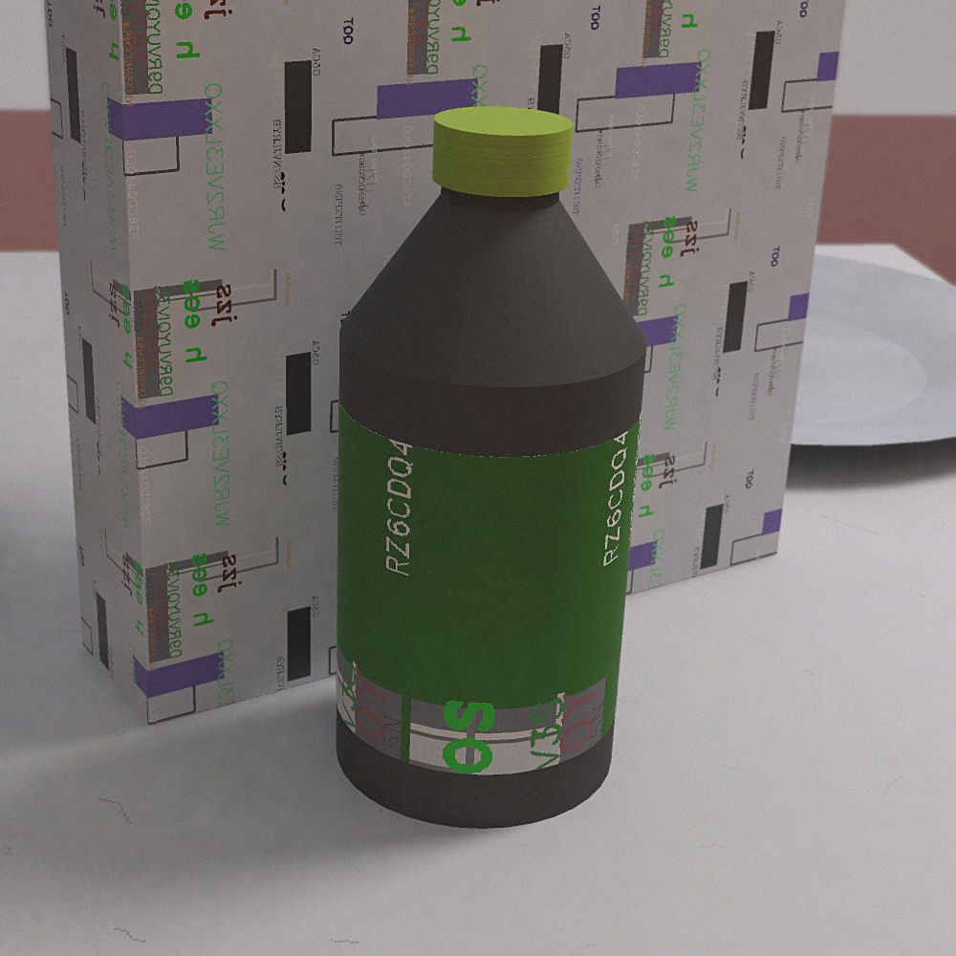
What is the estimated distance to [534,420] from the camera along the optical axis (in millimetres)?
354

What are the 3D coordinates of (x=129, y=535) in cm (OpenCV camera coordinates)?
(-8.6, 1.4, 41.3)

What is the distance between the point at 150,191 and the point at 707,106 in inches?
6.31

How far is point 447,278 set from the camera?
14.02 inches

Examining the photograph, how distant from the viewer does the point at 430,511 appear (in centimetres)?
36.3

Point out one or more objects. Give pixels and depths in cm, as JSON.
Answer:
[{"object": "bottle", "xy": [486, 493], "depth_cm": 35.9}]

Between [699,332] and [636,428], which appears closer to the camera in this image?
[636,428]

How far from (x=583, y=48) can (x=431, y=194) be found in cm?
5.5

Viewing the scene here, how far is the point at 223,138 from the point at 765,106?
163 mm

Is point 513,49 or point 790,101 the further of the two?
point 790,101

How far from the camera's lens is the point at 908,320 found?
0.74m

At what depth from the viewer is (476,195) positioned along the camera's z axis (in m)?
0.36

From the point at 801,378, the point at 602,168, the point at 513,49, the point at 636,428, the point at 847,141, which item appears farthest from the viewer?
the point at 847,141

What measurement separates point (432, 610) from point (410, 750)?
0.125ft

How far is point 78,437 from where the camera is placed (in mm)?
432

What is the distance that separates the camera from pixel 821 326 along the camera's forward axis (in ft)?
2.43

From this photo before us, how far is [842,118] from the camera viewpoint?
5.34 m

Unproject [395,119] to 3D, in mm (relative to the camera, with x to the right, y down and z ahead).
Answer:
(-20, -86, 402)
